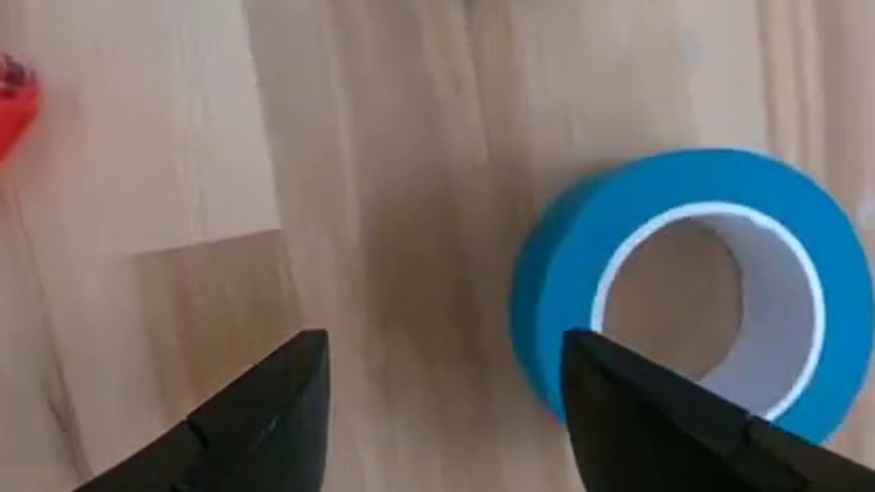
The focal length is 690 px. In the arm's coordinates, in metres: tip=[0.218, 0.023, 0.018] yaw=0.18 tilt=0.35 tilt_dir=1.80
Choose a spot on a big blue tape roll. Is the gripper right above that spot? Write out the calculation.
Big blue tape roll: pixel (789, 374)
Where the gripper would land: (443, 321)
Offset right in the image ≈ 0.062 m
Offset up in the image ≈ -0.006 m
Image right, in the arm's axes = (cos(yaw), sin(yaw)) = (cos(0.18), sin(0.18)) = (0.984, 0.179)
Image up, in the arm's axes = (-sin(yaw), cos(yaw)) = (-0.179, 0.984)
Move = offset right × image right + offset up × image up = 0.062 × (0.984, 0.179) + (-0.006) × (-0.179, 0.984) = (0.062, 0.005) m
Goal = tip + move = (0.218, 0.023) + (0.062, 0.005) = (0.280, 0.028) m
Distance to move = √(0.062² + 0.005²) = 0.062 m
Lined up (within 0.02 m)? 0.062 ≥ 0.02, so no
